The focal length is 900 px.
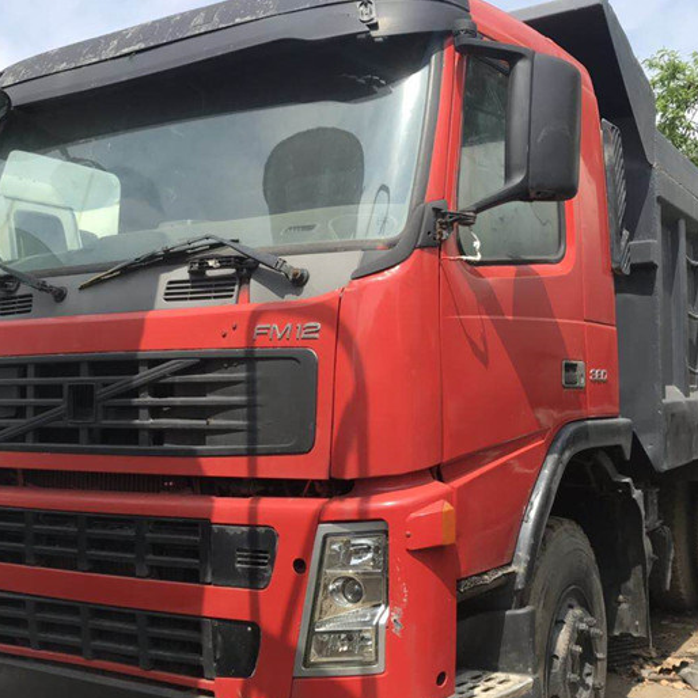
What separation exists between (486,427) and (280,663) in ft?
3.25

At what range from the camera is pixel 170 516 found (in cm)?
272

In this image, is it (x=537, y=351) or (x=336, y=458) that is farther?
(x=537, y=351)

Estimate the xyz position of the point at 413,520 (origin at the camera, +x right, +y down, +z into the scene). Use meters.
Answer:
(0.18, 0.48, 2.51)

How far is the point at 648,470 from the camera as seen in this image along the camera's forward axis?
4370mm

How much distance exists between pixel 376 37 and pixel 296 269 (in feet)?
2.63

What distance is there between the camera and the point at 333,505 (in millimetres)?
2529

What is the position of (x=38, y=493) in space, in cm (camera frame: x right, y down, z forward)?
(-102, 48, 299)

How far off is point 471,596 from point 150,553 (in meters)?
1.02

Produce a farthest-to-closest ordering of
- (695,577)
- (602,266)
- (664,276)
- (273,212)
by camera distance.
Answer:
(695,577) → (664,276) → (602,266) → (273,212)

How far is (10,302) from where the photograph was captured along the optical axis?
10.4 ft

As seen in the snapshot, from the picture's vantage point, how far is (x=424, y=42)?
114 inches

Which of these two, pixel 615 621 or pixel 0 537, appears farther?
pixel 615 621

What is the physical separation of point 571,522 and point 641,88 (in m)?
2.24

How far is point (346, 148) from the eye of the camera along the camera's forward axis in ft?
9.46

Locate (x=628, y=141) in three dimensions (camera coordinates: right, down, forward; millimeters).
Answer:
(1366, -1013, 4409)

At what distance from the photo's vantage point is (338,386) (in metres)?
2.56

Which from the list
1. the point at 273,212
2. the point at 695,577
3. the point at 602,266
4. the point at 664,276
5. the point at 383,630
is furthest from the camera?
the point at 695,577

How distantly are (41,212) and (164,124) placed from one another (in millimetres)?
594

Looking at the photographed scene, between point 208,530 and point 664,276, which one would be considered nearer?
point 208,530

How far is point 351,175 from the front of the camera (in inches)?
112

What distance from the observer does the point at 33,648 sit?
298cm

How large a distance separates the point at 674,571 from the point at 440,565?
150 inches
